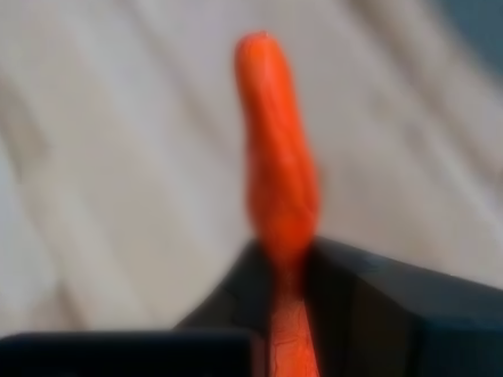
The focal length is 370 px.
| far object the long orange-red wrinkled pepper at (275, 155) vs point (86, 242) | point (86, 242) |
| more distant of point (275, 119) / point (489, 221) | point (489, 221) |
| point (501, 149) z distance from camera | 0.172 meters |
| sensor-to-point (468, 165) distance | 0.175 meters |
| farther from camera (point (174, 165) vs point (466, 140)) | point (174, 165) |
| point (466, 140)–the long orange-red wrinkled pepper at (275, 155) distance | 0.131 meters |
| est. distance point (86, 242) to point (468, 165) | 0.208 meters |
